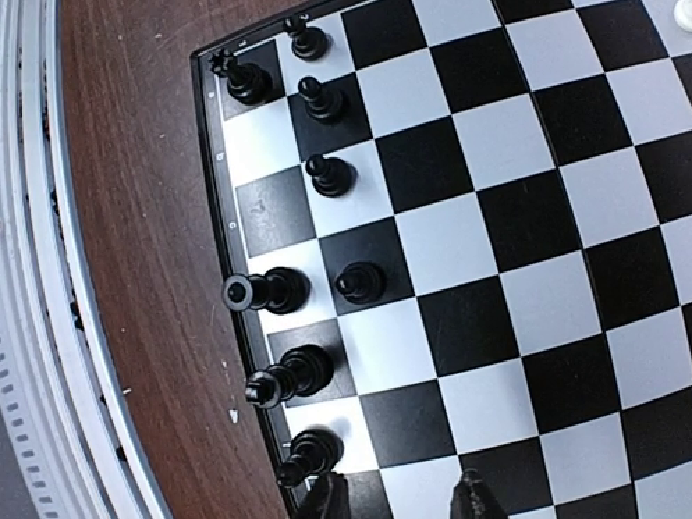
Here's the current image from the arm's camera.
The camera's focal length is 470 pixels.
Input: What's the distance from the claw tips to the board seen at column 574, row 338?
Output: 9.6 centimeters
